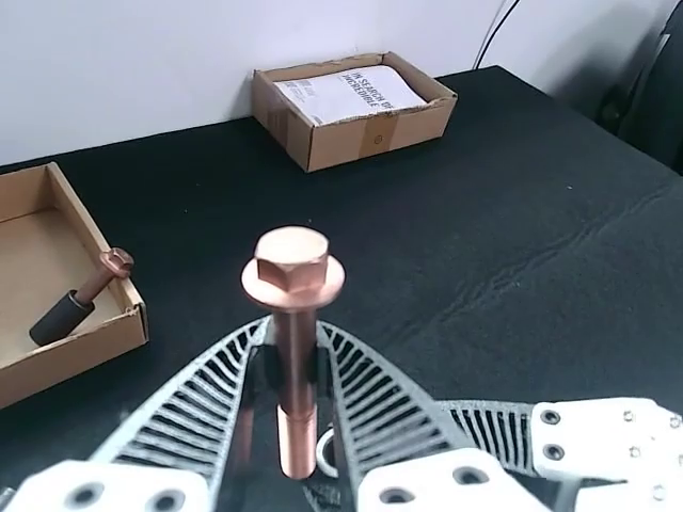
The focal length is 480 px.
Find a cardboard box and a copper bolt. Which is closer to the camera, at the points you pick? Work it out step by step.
Cardboard box: pixel (323, 146), depth ≈ 44.0 cm
Copper bolt: pixel (114, 266), depth ≈ 27.5 cm
Comparison: 27.5 < 44.0
Answer: copper bolt
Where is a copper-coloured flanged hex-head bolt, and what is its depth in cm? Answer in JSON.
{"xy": [292, 276], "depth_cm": 9.6}
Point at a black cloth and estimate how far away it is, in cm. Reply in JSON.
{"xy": [508, 248], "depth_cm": 42.8}
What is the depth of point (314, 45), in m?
0.501
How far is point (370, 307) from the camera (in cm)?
35.3
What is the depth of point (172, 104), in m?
0.448
